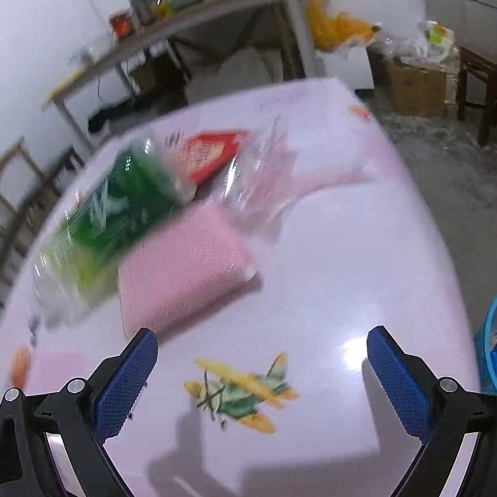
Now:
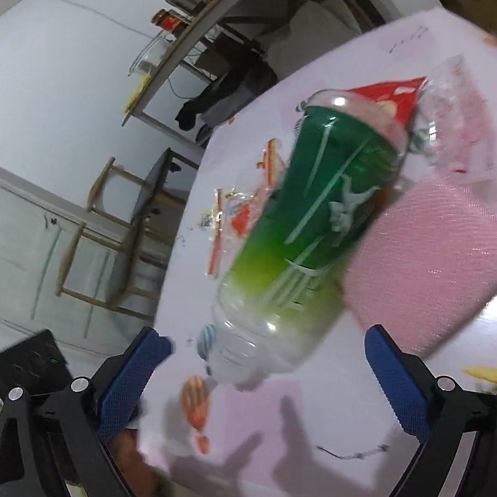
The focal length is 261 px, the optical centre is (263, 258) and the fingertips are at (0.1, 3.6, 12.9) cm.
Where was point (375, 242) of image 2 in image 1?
[146, 248]
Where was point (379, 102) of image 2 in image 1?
[211, 145]
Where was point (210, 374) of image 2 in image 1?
[34, 344]
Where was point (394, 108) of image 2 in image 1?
[220, 152]
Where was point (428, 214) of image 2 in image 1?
[190, 233]
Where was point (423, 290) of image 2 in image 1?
[163, 285]
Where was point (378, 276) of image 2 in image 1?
[138, 270]
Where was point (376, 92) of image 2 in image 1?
[218, 137]
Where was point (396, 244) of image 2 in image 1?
[157, 250]
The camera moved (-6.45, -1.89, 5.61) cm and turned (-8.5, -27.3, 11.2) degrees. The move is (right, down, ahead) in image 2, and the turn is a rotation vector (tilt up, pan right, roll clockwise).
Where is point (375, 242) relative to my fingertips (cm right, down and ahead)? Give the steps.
In image 1: (146, 248)
Lens distortion: too large to triangulate
Depth ≈ 15.2 cm
Right of the camera ≈ 7.0 cm
Down from the camera ≈ -1.0 cm
From the fingertips = (right, down, depth) - fingertips = (7.0, -1.0, 15.2) - (0.1, 3.6, 12.9) = (6.9, -4.6, 2.3) cm
Is that point where the fingertips would close? no
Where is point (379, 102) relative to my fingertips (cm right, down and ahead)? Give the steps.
In image 1: (211, 145)
Lens distortion: too large to triangulate
Depth ≈ 18.5 cm
Right of the camera ≈ 10.4 cm
Down from the camera ≈ -13.9 cm
From the fingertips = (right, down, depth) - fingertips = (10.4, -13.9, 18.5) - (0.1, 3.6, 12.9) = (10.3, -17.5, 5.6) cm
Is that point where the fingertips would close? no
